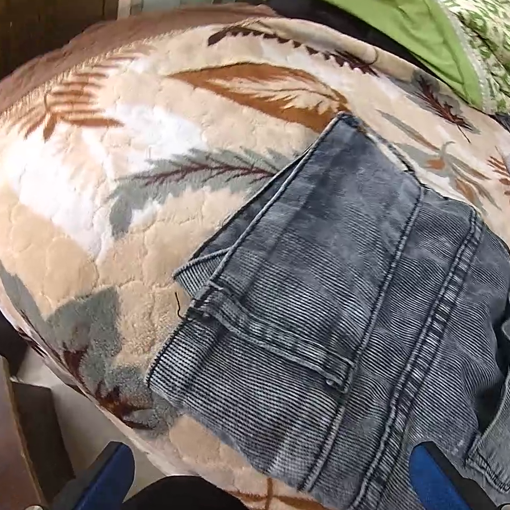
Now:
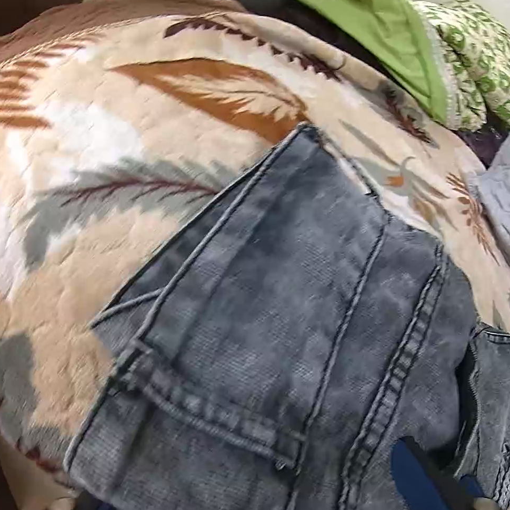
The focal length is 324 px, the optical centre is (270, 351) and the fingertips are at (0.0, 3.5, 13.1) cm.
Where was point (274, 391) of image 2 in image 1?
[326, 322]
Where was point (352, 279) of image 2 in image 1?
[393, 238]
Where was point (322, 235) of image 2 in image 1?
[365, 202]
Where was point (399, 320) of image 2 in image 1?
[438, 274]
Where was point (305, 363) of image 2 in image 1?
[354, 302]
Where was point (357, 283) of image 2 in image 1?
[398, 242]
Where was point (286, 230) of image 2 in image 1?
[334, 198]
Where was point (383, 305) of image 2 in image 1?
[423, 261]
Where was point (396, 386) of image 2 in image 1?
[438, 328]
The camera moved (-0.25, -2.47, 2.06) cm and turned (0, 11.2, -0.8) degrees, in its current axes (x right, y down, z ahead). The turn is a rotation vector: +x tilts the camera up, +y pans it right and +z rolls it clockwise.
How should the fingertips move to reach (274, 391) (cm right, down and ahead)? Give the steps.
In image 1: (326, 322)
Lens distortion: small
Without the rotation = (326, 322) rotated by (0, -11.2, 0.8) degrees = (263, 323)
Shift in y = 323 − 391 = -68 px
Pixels from centre = 323 − 351 = -28 px
Depth = (focal length × move down − pixels from centre × move ahead) ÷ shift = (324 × (-2.47) − (-28) × 2.06) ÷ (-68) = (-800.28 − (-57.68)) ÷ (-68) = -742.6 ÷ (-68) = 10.9 cm
Right of the camera = (x − centre x) × depth ÷ focal length = (274 − 270) × 10.9 ÷ 324 = 0.1 cm
Down from the camera = (y − centre y) × depth ÷ focal length = (391 − 351) × 10.9 ÷ 324 = 1.3 cm
Offset = (right, down, depth) − fingertips = (0.1, 1.3, 10.9) − (0.0, 3.5, 13.1) = (0.1, -2.2, -2.2) cm
Between the fingers? no
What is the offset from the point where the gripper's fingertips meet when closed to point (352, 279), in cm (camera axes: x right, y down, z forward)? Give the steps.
In image 1: (393, 238)
Lens distortion: too large to triangulate
Depth ≈ 13.8 cm
Right of the camera ≈ 3.6 cm
Down from the camera ≈ -3.2 cm
Offset = (right, down, depth) − fingertips = (3.6, -3.2, 13.8) − (0.0, 3.5, 13.1) = (3.6, -6.7, 0.7) cm
Between the fingers? no
